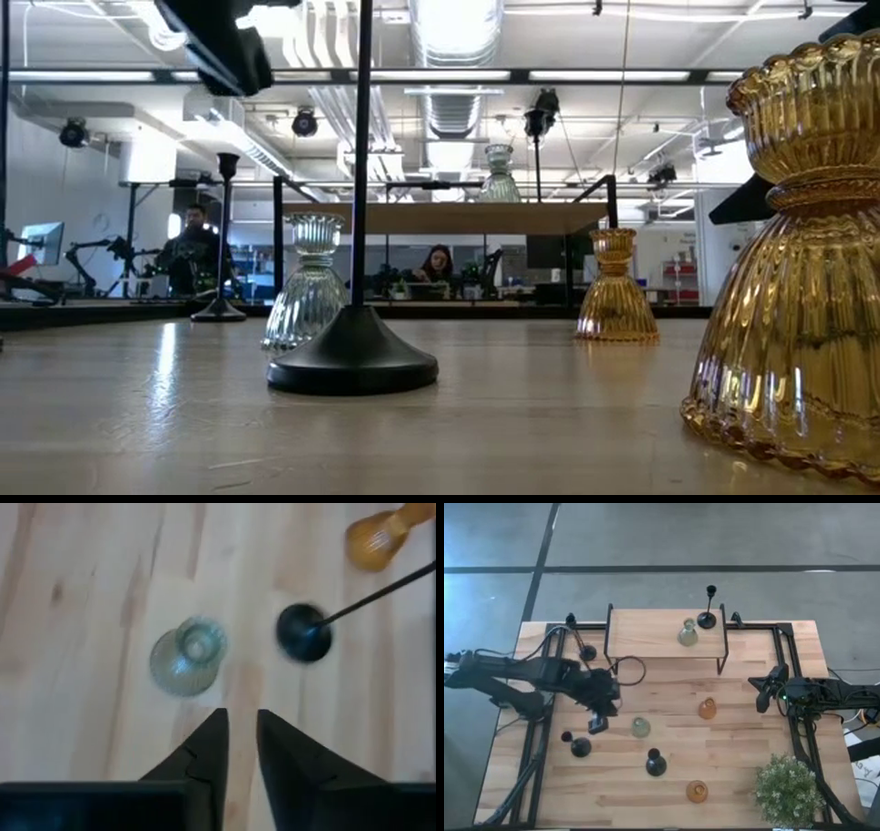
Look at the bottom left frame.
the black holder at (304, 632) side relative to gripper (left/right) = Right.
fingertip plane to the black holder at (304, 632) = 21.6 cm.
